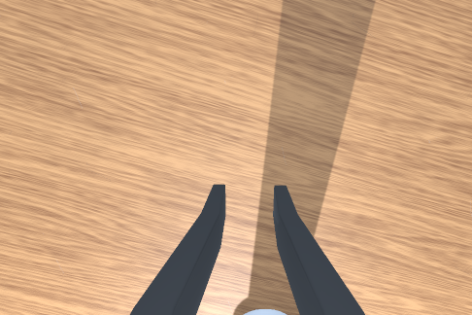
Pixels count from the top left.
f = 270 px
claw tip to point x=27, y=170 distance: 11.0 inches
fingertip offset to point x=358, y=286: right 5.2 inches, down 7.7 inches, forward 5.0 inches
